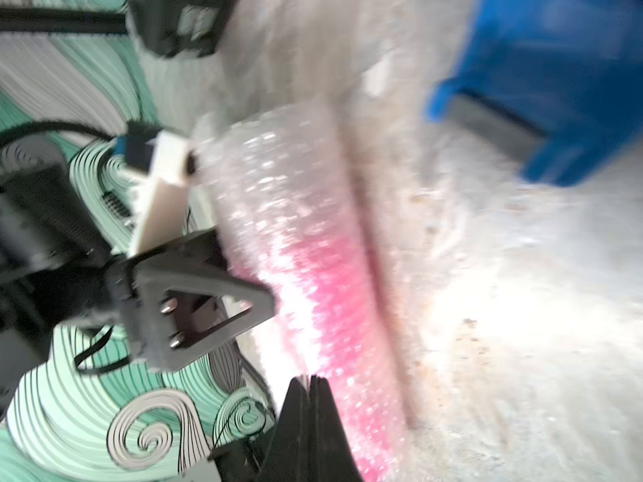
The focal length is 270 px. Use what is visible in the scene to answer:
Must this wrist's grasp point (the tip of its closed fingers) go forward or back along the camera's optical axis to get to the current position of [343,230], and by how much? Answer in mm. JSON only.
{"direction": "forward", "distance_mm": 62}

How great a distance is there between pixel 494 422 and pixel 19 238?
304mm

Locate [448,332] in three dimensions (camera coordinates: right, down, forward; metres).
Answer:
(0.069, 0.047, 0.154)

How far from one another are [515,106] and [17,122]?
737 mm

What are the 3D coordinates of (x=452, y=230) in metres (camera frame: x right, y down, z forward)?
(0.061, -0.005, 0.133)

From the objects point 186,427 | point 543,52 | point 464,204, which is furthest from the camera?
point 186,427

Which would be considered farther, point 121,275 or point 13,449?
point 13,449

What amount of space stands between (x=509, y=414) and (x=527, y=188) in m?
0.107

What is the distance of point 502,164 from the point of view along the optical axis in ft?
0.356

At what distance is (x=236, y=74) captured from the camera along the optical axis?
9.26 inches

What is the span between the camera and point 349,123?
0.157m

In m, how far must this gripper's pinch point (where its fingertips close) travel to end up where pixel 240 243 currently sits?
0.087

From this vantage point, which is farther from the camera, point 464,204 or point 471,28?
point 464,204

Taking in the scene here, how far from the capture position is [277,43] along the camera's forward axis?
0.596ft

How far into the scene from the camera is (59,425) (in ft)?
1.727

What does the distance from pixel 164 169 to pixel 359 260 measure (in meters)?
0.139

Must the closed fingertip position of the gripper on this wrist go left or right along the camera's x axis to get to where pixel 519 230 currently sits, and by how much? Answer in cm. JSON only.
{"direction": "right", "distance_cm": 8.4}

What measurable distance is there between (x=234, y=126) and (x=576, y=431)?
0.204m

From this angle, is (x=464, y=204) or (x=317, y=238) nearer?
(x=464, y=204)

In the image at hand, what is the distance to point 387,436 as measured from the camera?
190 millimetres

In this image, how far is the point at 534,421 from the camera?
134 millimetres

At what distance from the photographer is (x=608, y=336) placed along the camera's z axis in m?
0.104

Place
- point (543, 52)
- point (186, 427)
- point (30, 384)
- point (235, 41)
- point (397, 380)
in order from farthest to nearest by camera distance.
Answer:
1. point (186, 427)
2. point (30, 384)
3. point (235, 41)
4. point (397, 380)
5. point (543, 52)

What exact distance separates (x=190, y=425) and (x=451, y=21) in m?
0.855

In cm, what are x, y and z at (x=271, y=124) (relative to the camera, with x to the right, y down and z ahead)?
(-2.6, -5.7, 13.9)

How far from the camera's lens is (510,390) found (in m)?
0.138

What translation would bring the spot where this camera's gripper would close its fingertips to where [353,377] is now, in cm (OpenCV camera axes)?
(2.5, 3.0, 7.7)
